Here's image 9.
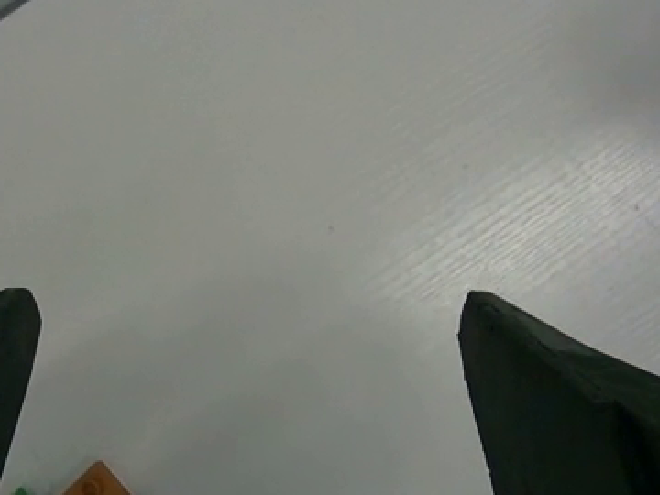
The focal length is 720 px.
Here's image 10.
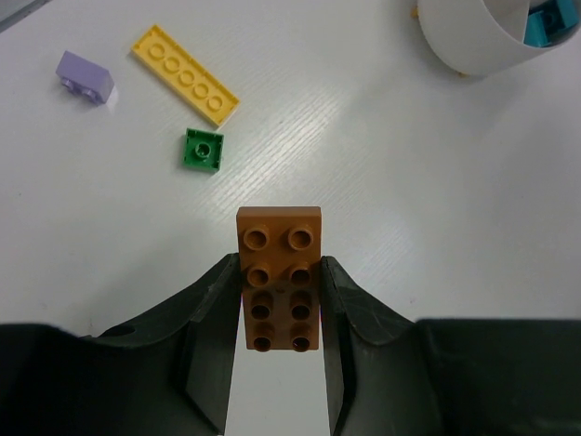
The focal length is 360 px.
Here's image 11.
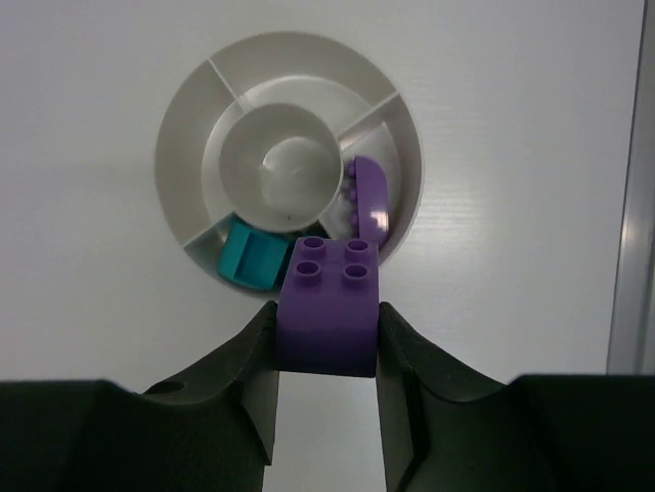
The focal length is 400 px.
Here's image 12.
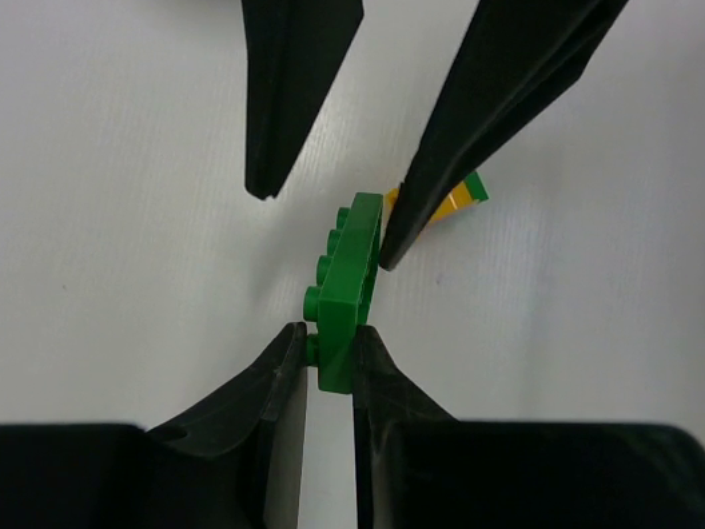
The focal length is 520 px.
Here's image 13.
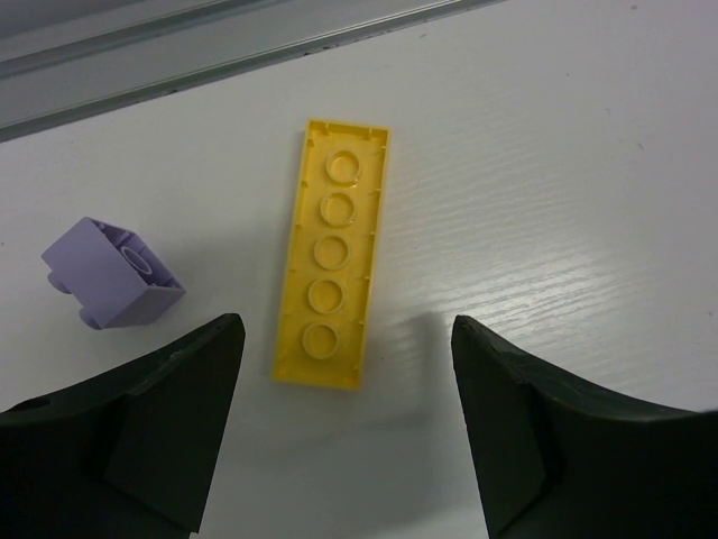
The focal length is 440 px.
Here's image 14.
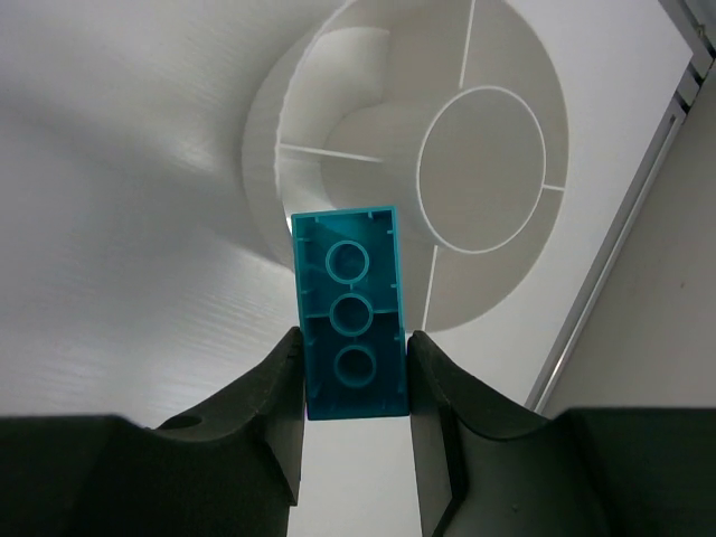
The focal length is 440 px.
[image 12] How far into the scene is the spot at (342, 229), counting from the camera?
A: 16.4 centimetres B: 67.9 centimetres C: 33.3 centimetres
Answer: A
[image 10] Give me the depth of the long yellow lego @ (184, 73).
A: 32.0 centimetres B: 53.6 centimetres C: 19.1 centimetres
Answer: A
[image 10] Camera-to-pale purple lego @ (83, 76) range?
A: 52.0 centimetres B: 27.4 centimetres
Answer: B
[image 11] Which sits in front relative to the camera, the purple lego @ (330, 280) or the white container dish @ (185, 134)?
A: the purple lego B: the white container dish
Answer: A
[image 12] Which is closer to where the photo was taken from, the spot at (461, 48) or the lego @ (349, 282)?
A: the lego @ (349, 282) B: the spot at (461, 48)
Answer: B
